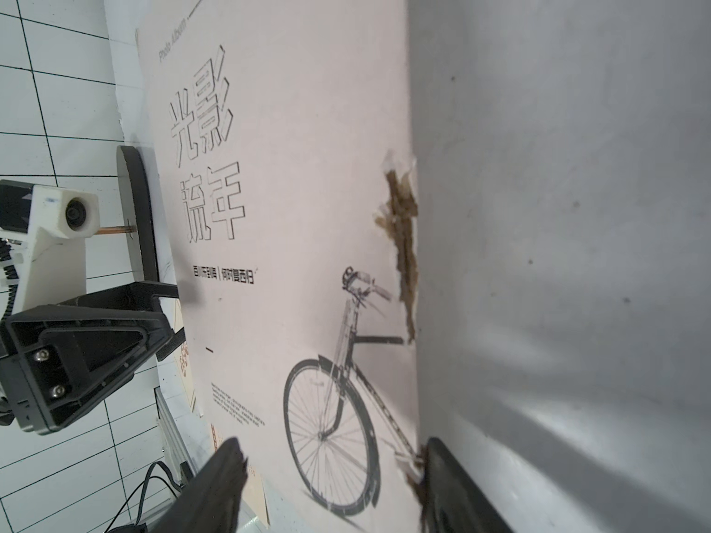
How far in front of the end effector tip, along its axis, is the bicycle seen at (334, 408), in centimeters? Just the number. 1.7
